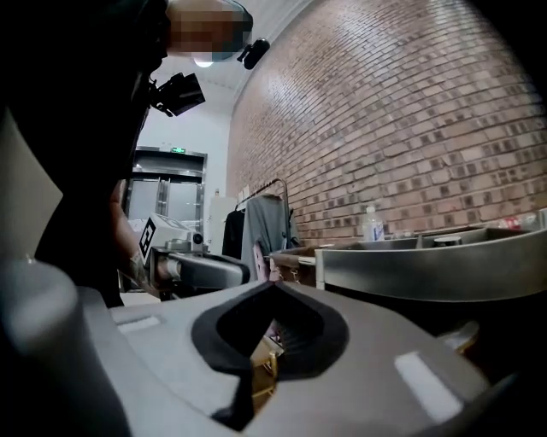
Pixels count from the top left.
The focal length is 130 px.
range to pixel <173, 269>: 0.14 m.
pixel <194, 123> distance to camera: 2.75 m.
estimated depth of pixel <174, 175>: 2.51 m.
pixel <241, 131> z distance from camera: 2.34 m.
estimated depth of pixel <214, 245>: 2.06 m.
depth order pixel <171, 256> vs pixel <267, 121> - farther: Pixel <267, 121>.
Euclidean pixel <173, 269>–pixel <241, 131>: 2.96 m.
pixel <267, 121> to pixel <171, 256> dist: 1.87 m.
